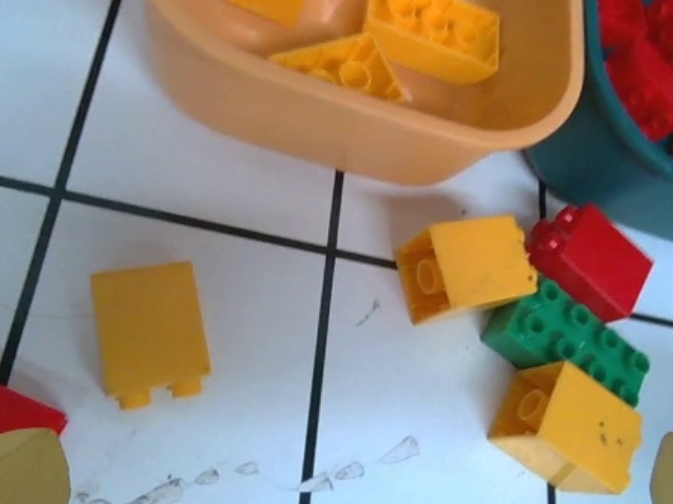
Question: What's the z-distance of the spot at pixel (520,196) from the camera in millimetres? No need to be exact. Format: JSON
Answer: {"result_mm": 272}

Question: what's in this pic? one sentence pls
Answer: Yellow, red and green toy building bricks lie on a white tiled surface with dark grout lines, next to an orange container and a teal container that also hold bricks.

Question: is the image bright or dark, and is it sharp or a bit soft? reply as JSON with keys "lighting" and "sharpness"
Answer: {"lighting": "bright", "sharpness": "a bit soft"}

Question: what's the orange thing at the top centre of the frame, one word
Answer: container

